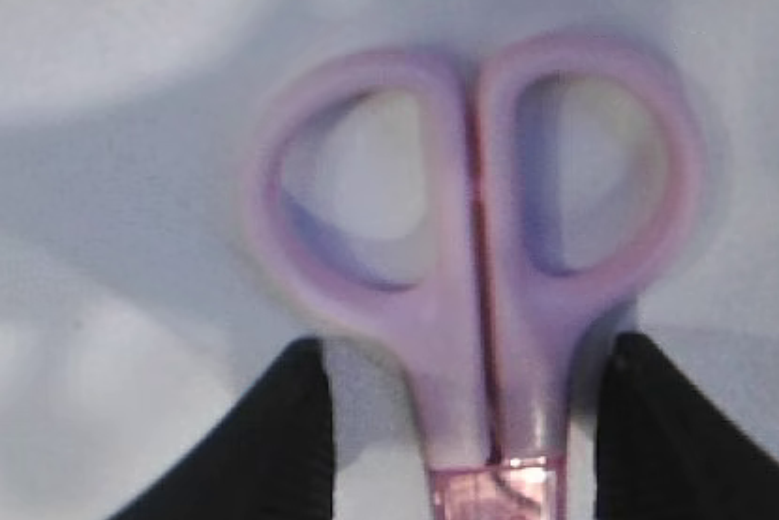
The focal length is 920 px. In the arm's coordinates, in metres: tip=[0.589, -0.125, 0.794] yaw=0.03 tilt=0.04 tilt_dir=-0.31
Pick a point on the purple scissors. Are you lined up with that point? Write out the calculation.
Purple scissors: pixel (475, 226)
Going straight down, the gripper lands at: (459, 362)
Offset right in the image ≈ 0.002 m
Offset up in the image ≈ 0.021 m
Image right, in the arm's axes = (cos(yaw), sin(yaw)) = (cos(0.03), sin(0.03)) = (1.000, 0.030)
Image up, in the arm's axes = (-sin(yaw), cos(yaw)) = (-0.030, 1.000)
Move = offset right · image right + offset up · image up = 0.002 · (1.000, 0.030) + 0.021 · (-0.030, 1.000) = (0.001, 0.021) m
New position = tip + move = (0.589, -0.125) + (0.001, 0.021) = (0.590, -0.104) m
Length of the move = √(0.001² + 0.021²) = 0.021 m
Lined up (within 0.02 m)? 0.021 ≥ 0.02, so no
